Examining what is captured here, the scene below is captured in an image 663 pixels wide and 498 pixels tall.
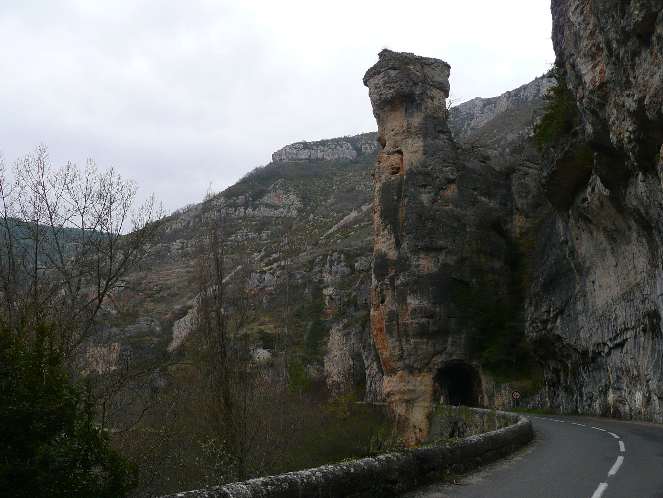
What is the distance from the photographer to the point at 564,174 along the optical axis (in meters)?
21.7

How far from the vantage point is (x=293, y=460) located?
21.8m

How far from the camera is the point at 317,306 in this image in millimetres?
55104

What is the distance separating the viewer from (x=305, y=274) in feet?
192

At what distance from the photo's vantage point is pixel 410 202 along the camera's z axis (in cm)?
3321

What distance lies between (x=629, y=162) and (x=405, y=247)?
18.3 metres

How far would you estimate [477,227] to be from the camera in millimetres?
33585

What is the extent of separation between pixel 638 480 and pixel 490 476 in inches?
88.0

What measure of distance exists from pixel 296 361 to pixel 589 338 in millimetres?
25174

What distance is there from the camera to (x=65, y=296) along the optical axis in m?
11.6

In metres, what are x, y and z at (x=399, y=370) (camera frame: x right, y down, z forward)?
(4.20, 7.56, 32.13)

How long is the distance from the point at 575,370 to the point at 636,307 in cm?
718

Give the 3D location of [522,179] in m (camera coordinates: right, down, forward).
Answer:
(12.86, -4.70, 35.12)

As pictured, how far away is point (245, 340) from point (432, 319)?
51.2ft

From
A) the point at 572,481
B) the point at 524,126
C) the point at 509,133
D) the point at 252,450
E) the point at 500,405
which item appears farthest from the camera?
the point at 509,133

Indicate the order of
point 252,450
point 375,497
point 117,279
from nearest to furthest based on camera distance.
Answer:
point 375,497, point 117,279, point 252,450

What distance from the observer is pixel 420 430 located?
30.8 meters

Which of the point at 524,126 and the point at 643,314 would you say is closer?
the point at 643,314

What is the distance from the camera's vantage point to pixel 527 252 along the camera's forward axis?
3390 centimetres

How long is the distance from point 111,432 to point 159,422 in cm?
272

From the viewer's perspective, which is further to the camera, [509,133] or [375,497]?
[509,133]

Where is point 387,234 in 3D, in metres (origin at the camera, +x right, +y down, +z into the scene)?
(3.64, -0.96, 33.77)

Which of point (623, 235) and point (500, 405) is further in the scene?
point (500, 405)
